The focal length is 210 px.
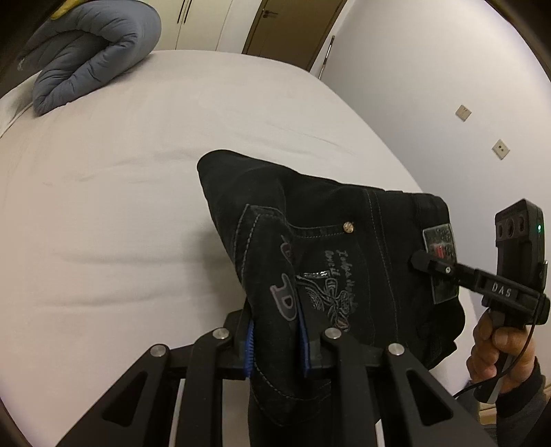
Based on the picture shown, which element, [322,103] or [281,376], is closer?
[281,376]

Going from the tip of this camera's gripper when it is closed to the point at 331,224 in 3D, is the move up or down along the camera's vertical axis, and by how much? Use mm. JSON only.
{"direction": "up", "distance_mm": 45}

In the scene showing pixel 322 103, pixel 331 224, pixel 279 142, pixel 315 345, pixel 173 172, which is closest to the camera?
pixel 315 345

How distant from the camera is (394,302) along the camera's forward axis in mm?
155

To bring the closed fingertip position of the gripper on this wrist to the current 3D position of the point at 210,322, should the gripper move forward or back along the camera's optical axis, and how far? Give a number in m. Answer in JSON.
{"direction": "forward", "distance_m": 0.060}

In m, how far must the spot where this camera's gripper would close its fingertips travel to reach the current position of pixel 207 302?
0.103

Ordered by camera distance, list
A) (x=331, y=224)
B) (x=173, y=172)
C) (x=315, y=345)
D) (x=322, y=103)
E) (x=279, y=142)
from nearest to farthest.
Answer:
1. (x=315, y=345)
2. (x=331, y=224)
3. (x=173, y=172)
4. (x=279, y=142)
5. (x=322, y=103)

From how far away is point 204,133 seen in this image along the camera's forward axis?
1.112ft

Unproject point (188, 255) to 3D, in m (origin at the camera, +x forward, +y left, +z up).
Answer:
(0.219, 0.096, -0.020)

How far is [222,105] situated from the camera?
420mm

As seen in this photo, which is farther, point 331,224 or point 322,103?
point 322,103

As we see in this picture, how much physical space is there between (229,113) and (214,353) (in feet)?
1.541

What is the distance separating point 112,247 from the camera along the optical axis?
18.9 centimetres

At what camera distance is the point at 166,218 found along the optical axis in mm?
233

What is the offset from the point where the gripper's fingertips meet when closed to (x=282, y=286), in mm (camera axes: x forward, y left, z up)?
(-34, -3, 12)

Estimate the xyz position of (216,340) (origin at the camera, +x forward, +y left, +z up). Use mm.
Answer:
(71, 22, -39)

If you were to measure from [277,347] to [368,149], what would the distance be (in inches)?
23.88

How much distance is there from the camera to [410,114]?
1219 mm

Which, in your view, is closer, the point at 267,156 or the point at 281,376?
the point at 281,376

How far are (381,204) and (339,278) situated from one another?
9.5cm

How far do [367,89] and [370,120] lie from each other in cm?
33.9

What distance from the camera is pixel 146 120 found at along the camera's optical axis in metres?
0.319

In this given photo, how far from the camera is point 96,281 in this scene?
16.3cm

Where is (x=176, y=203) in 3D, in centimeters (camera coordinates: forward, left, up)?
(24.8, 12.6, 4.3)

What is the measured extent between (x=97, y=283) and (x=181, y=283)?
0.331 ft

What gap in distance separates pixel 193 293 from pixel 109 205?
0.545ft

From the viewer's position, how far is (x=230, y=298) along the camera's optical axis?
209 millimetres
